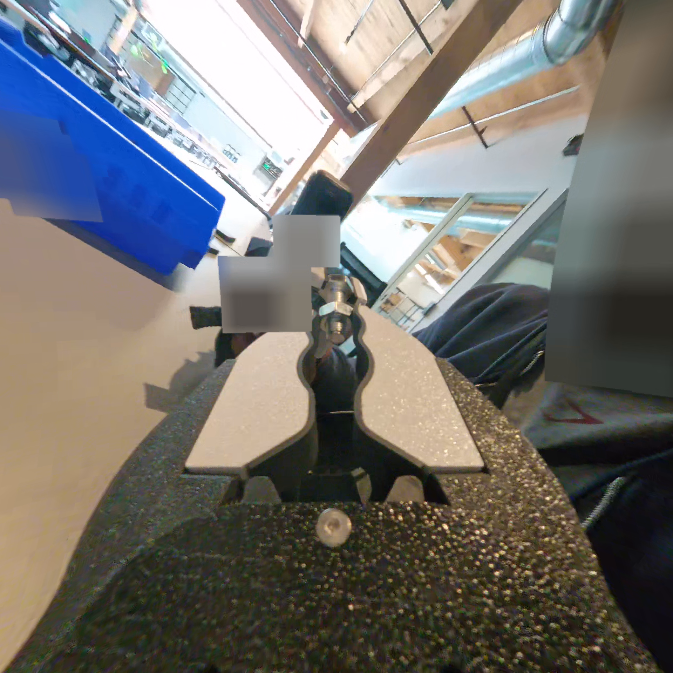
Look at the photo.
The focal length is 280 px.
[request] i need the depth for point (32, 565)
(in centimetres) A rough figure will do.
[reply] 10 cm
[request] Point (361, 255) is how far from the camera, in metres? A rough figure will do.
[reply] 4.20 m
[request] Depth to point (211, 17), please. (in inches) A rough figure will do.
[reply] 174 in
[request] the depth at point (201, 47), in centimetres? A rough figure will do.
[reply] 455 cm
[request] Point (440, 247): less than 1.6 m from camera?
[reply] No
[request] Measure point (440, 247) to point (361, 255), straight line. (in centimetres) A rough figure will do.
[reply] 110 cm
